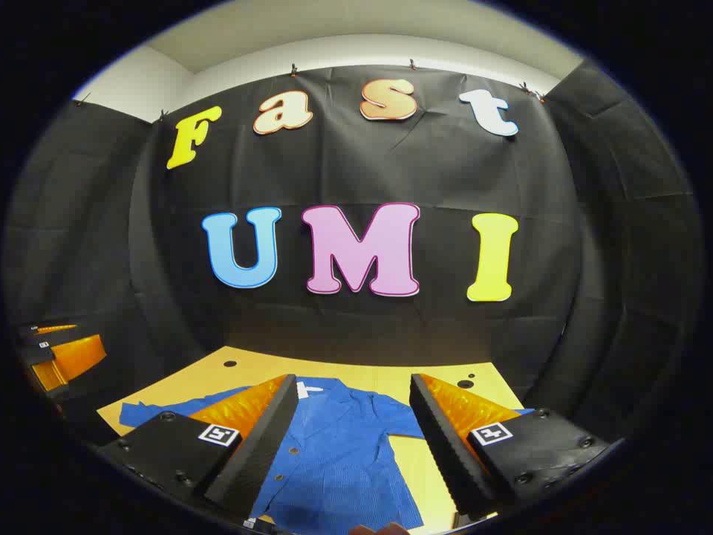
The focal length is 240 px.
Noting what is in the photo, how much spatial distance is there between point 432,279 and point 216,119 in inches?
44.75

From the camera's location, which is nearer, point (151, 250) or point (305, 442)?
point (305, 442)

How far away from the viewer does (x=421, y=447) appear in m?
0.371

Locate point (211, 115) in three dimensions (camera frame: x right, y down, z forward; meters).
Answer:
(-0.638, -0.779, 0.699)

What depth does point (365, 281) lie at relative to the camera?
28.68 inches

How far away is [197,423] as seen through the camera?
5.8 cm

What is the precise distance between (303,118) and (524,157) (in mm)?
815

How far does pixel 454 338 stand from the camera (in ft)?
2.414

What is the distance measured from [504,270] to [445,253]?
22.1 cm

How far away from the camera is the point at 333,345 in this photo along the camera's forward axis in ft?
2.652

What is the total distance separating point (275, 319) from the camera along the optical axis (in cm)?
81.8

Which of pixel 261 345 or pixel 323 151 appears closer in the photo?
pixel 323 151

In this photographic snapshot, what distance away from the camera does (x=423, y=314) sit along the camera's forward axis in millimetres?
728

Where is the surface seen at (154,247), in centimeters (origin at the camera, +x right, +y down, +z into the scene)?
(-90.9, -11.4, 78.3)

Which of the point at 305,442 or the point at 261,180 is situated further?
the point at 261,180

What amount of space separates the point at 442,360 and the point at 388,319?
10.93 inches

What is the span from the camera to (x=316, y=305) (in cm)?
78.2
